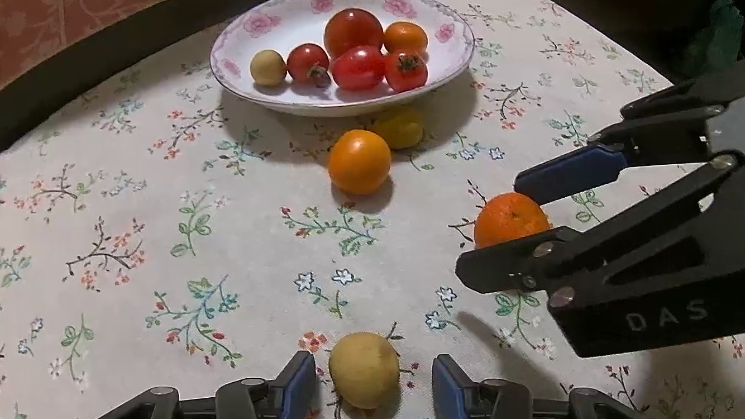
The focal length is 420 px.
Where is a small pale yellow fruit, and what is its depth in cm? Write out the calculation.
Position in the image: (363, 364)
Edge pixels: (364, 332), (364, 408)
Size in pixels = 408 - 332 = 76 px
True size ≈ 2.9 cm
Distance from the camera = focal length * true size / size in pixels = 420 * 2.9 / 76 = 16.0 cm
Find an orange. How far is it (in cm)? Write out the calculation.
Position in the image: (360, 155)
Edge pixels: (359, 129), (359, 194)
Size in pixels = 194 - 129 = 65 px
True size ≈ 3.4 cm
Distance from the camera = focal length * true size / size in pixels = 420 * 3.4 / 65 = 22.0 cm
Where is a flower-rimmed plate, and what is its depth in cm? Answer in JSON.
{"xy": [295, 19], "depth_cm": 29.9}
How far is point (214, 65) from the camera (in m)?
0.238
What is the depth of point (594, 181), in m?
0.158
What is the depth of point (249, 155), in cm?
24.0
